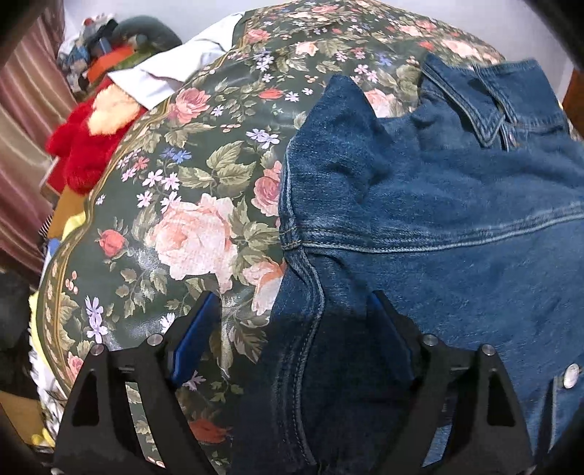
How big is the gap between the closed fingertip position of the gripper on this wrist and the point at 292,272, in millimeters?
21

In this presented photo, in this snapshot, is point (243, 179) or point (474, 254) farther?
point (243, 179)

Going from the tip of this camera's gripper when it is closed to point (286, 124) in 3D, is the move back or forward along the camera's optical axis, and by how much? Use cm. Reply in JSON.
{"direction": "forward", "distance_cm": 5.0}

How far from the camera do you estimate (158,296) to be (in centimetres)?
9.9

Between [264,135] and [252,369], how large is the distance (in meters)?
0.170

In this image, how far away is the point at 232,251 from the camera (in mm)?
126

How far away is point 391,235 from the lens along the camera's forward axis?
0.111 meters

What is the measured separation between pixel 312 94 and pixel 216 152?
115 mm

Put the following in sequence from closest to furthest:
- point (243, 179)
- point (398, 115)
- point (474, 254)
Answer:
point (474, 254) → point (243, 179) → point (398, 115)

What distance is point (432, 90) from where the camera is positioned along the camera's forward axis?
0.144 m

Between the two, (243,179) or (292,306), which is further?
(243,179)

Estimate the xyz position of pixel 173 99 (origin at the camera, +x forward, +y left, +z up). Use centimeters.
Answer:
(19.1, 13.4, 15.1)

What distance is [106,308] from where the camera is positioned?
8.7cm

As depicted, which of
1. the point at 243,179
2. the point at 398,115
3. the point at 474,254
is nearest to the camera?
the point at 474,254

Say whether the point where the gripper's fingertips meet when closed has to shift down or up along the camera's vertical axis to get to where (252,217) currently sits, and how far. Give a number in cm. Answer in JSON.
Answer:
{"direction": "up", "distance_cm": 4.6}

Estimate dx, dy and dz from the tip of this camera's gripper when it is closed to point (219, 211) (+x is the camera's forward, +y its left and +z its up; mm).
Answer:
(2, 45, 49)

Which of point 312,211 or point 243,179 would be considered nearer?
point 312,211

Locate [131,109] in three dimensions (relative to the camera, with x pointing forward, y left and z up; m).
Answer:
(0.240, 0.252, 0.196)

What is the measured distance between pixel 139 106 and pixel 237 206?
29.8 centimetres

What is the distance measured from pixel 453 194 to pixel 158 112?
0.905ft

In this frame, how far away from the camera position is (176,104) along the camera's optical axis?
188mm

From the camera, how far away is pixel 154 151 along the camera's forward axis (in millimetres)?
141

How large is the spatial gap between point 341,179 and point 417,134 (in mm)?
96

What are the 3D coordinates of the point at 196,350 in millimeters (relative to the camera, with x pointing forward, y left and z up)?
(78, 40, -48)

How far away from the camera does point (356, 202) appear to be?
0.371ft

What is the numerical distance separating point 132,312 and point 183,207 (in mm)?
69

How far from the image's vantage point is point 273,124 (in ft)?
0.589
